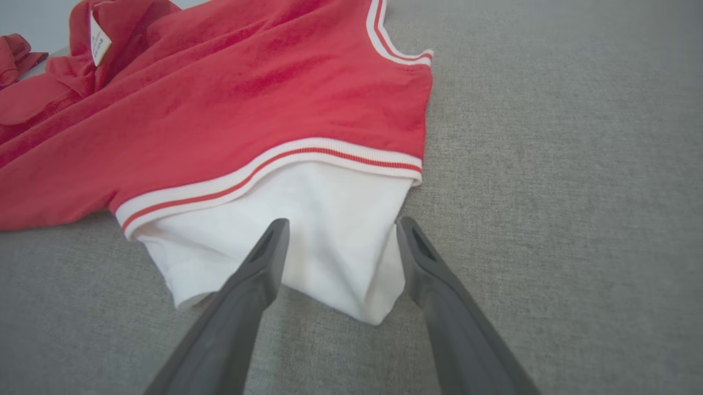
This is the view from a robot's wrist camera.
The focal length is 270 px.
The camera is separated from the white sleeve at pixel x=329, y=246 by 112 mm.
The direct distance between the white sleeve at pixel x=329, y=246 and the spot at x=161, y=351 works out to 89 mm.
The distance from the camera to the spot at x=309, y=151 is 132 mm.
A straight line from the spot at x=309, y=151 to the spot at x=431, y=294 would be 89 mm long.
